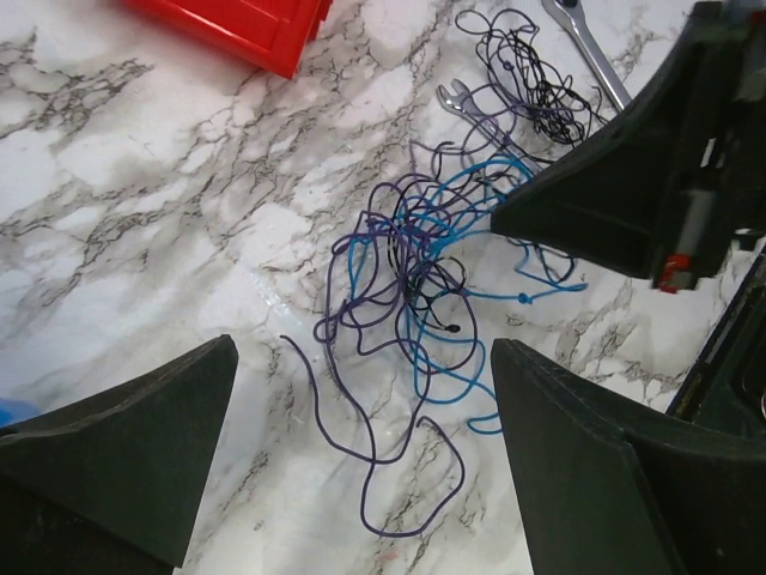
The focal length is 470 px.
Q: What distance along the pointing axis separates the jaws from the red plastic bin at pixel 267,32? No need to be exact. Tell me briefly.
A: Roughly 18cm ahead of the tips.
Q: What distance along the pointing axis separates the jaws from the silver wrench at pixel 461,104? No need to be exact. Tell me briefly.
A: Roughly 23cm ahead of the tips.
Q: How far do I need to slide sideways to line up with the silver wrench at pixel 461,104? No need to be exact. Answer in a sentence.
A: That's 6cm right.
